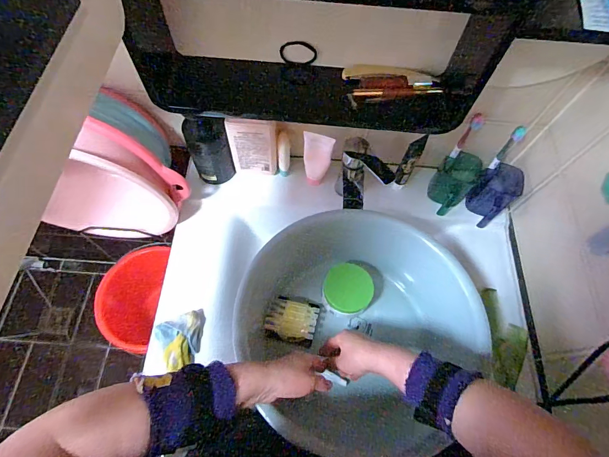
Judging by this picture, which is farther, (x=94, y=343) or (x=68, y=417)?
(x=94, y=343)

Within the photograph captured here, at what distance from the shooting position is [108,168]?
578 mm

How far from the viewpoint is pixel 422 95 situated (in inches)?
20.92

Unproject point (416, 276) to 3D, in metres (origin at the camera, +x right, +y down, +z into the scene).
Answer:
(0.207, 0.089, 0.670)

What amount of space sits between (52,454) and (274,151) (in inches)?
22.60

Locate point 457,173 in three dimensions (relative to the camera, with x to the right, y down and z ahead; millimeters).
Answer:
(319, -116, 758)

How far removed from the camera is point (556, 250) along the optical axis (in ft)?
2.109

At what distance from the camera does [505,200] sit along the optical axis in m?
0.750

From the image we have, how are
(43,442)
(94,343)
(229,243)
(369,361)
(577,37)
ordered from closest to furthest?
1. (43,442)
2. (577,37)
3. (369,361)
4. (229,243)
5. (94,343)

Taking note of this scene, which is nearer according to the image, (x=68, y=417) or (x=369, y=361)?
(x=68, y=417)

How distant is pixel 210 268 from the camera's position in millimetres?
754

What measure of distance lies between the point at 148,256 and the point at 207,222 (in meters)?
0.686

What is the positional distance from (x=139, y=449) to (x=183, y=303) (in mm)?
383

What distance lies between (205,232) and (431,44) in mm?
550

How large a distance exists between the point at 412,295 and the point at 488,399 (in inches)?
11.90

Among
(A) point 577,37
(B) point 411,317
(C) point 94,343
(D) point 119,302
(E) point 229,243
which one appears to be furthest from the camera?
(C) point 94,343

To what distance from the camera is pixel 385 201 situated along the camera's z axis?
820 millimetres

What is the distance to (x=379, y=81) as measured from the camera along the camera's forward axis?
0.560 metres

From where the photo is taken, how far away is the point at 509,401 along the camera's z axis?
37.1 centimetres

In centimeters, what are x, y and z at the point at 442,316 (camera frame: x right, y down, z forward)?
(24.1, 15.3, 63.2)

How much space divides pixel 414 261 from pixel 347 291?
0.446 ft

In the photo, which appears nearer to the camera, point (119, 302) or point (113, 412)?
point (113, 412)

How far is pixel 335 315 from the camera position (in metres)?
0.695
